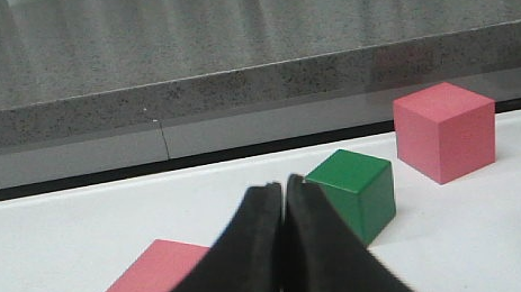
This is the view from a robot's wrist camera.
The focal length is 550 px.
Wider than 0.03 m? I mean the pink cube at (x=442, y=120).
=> yes
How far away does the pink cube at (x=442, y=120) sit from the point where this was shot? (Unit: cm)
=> 44.5 cm
